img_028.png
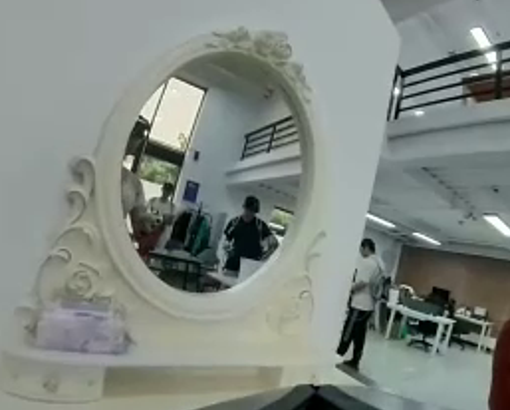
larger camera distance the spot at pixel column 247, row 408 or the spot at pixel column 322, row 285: The spot at pixel column 322, row 285.
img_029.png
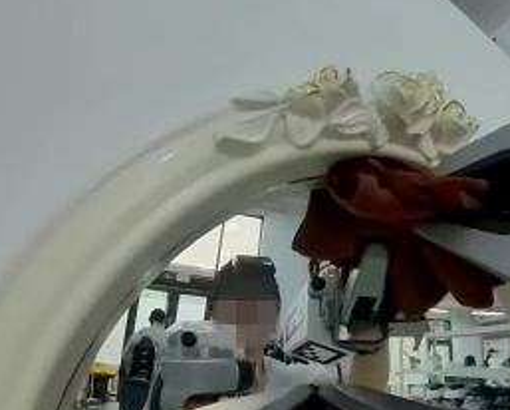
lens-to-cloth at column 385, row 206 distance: 155 mm.
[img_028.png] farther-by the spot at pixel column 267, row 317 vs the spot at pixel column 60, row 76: 197 mm.
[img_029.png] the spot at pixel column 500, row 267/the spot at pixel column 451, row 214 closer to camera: The spot at pixel column 500, row 267.
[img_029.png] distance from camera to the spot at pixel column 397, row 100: 193 mm.
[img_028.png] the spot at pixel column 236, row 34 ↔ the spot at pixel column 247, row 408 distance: 725 mm.
